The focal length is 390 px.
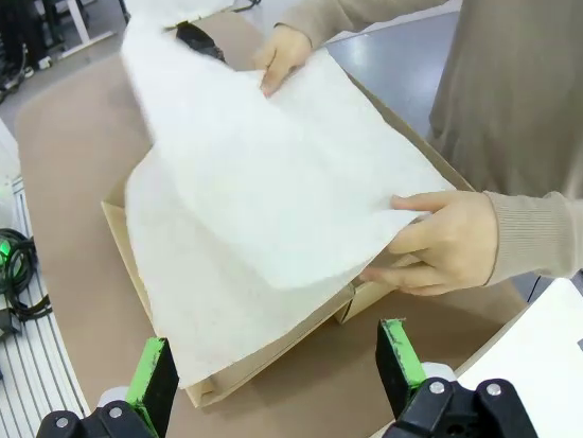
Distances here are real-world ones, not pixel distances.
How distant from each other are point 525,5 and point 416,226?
318 millimetres

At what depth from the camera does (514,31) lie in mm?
371

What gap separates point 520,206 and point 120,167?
0.653 meters

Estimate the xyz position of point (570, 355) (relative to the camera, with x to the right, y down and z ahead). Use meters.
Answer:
(0.291, 0.136, 0.308)

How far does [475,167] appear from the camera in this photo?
524 millimetres

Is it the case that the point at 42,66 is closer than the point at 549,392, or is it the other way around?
the point at 549,392

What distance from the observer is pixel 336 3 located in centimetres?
48.9

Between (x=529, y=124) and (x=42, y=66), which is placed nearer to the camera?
(x=529, y=124)

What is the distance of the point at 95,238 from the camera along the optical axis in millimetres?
586

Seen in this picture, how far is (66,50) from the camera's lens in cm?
240.8

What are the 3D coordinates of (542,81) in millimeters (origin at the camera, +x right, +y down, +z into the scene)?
(294, -164, 366)

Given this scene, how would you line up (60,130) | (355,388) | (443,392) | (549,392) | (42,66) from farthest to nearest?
(42,66)
(60,130)
(355,388)
(549,392)
(443,392)

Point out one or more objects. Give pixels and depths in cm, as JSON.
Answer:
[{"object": "box", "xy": [249, 370], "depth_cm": 42.8}]

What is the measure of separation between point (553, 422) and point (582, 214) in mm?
208

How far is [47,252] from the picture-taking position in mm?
582

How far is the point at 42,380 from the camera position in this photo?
544 mm

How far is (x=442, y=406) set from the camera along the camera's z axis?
8.4cm

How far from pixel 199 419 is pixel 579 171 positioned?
556 mm
